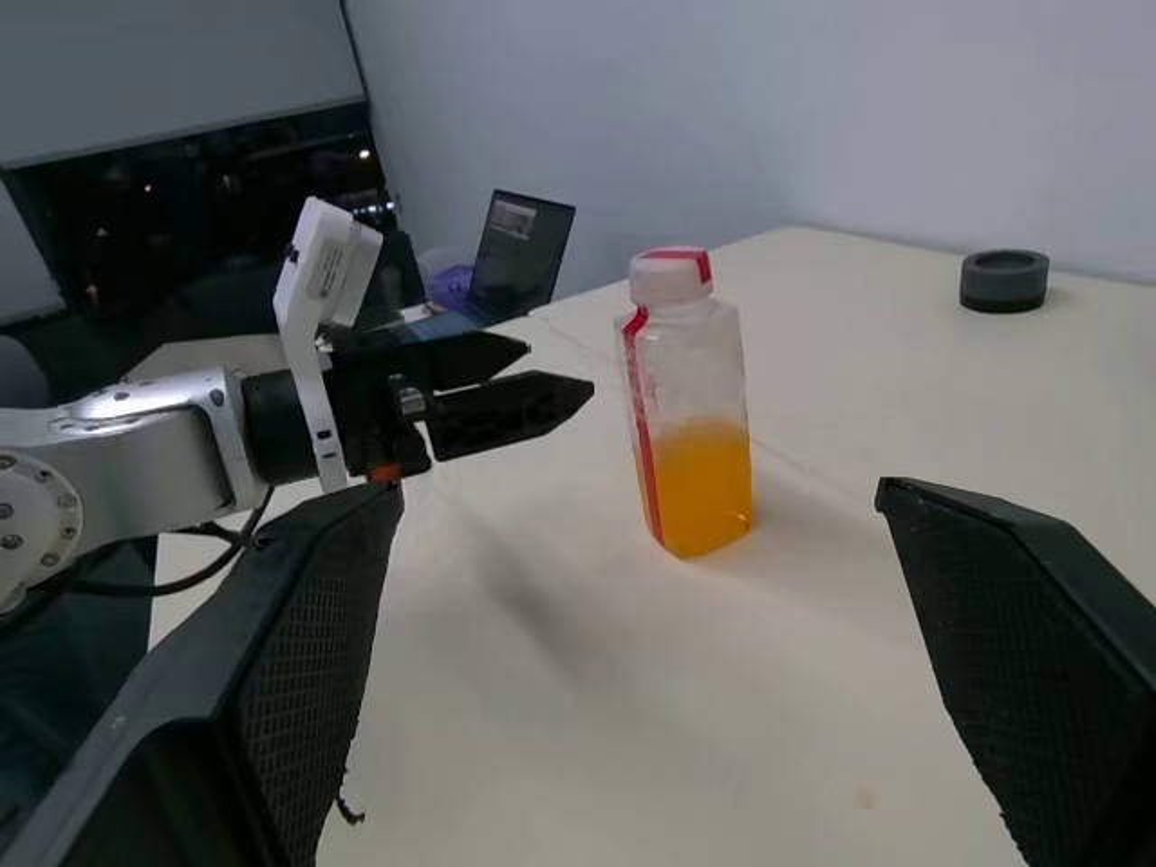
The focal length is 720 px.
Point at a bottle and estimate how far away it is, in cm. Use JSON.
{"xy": [680, 344], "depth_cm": 33.0}
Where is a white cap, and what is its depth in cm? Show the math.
Position in the image: (669, 275)
Opposite edges: (631, 280), (710, 271)
Span in the image = √((710 - 631)² + (280 - 271)²) = 80 px
Real span ≈ 3.6 cm
Distance from the camera = focal length × real span / span in the image = 720 × 3.6 / 80 = 32.4 cm
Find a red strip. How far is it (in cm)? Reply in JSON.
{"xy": [640, 320], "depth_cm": 33.6}
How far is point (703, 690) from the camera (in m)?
0.310
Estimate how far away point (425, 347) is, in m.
0.302
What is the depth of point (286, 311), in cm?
26.4
